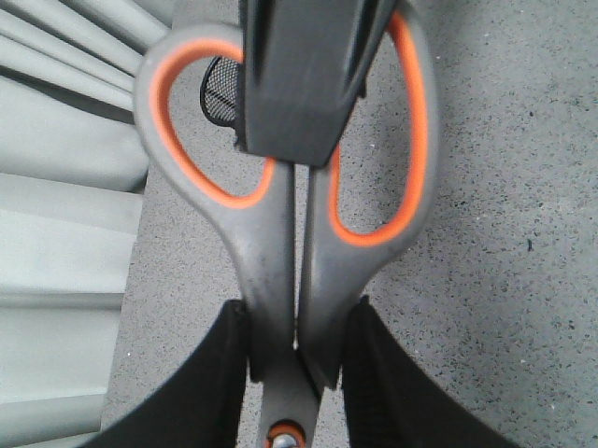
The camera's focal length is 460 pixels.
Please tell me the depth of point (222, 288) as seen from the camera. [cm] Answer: 48.6 centimeters from the camera.
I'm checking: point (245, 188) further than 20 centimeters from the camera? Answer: yes
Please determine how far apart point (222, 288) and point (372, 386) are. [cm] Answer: 41.8 centimeters or so.
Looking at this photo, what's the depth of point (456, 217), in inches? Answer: Point (456, 217) sits about 14.8 inches away.
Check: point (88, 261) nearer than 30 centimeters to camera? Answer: no
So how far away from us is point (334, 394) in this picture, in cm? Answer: Estimated at 38.9 centimeters.
